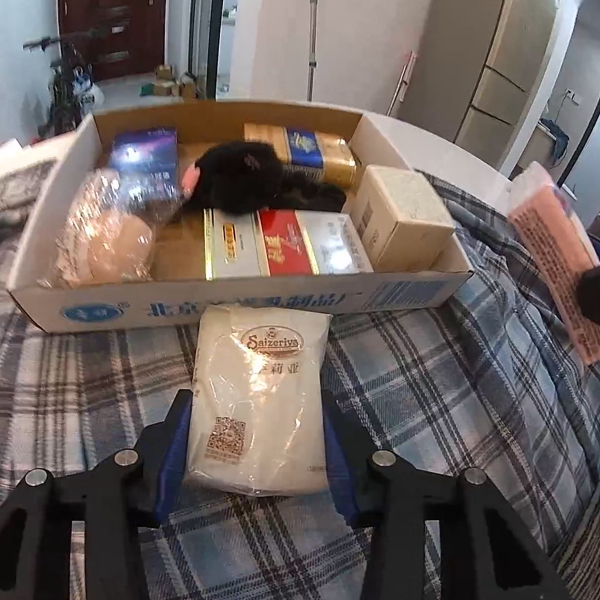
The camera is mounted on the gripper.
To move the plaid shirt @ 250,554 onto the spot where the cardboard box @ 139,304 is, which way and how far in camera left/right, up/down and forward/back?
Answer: left by 48 mm; up by 99 mm; forward by 31 mm
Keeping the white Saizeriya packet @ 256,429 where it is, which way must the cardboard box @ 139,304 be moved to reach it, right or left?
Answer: right
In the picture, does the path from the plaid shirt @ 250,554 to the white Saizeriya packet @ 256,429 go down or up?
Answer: up
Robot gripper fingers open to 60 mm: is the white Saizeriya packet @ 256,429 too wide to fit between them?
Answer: no
